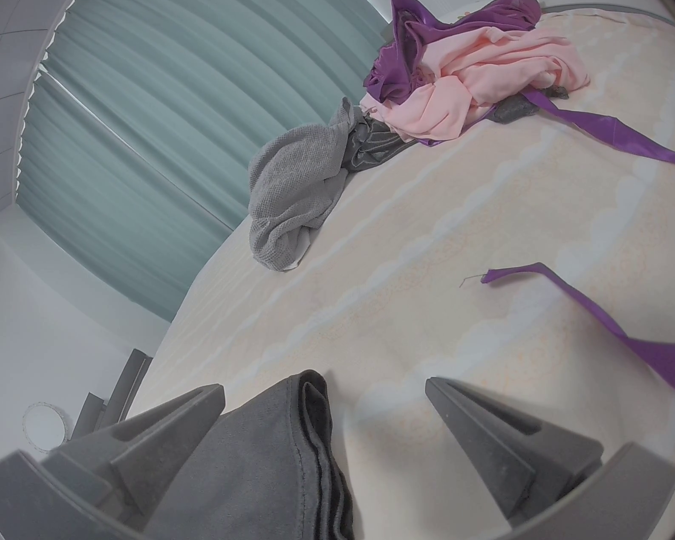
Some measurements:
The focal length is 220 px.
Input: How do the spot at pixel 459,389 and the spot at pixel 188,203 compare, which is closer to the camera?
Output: The spot at pixel 459,389 sits closer.
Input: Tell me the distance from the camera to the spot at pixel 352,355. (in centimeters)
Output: It's 12.6 centimetres away.
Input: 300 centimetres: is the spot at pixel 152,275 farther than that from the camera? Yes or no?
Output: No.
